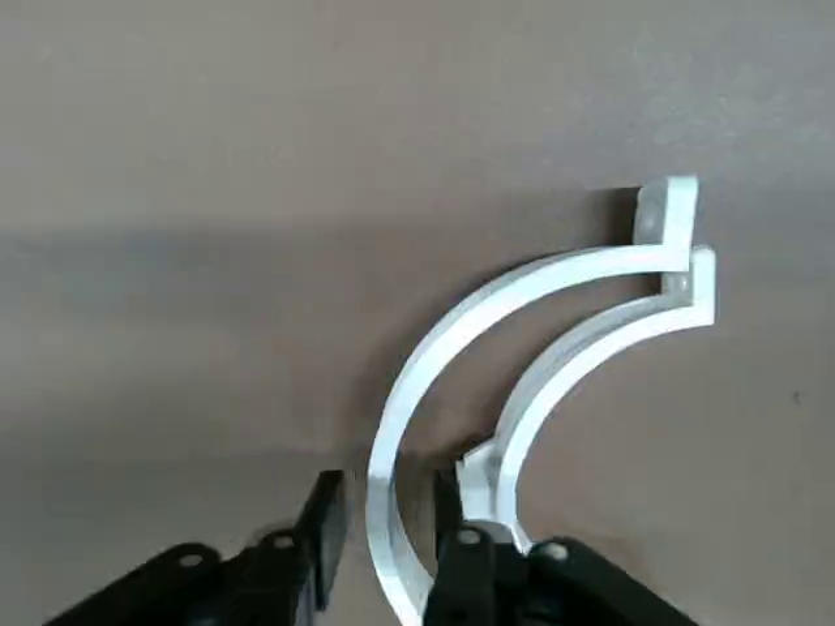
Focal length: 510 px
(1) Check the distance from my fingertips to the large clamp at 418,377. Reply in plain English.
Solution: Distance from the fingertips to the large clamp at 418,377: 3.9 centimetres.
(2) Estimate the left/right move needed to align the gripper with the small clamp at 573,351. Answer in a sentence.
Solution: The sideways correction needed to align the end effector with the small clamp at 573,351 is 5.5 centimetres right.
(3) camera to the small clamp at 573,351 distance pls
Answer in a sentence.
Solution: From where the picture was taken, the small clamp at 573,351 is about 15.1 centimetres away.
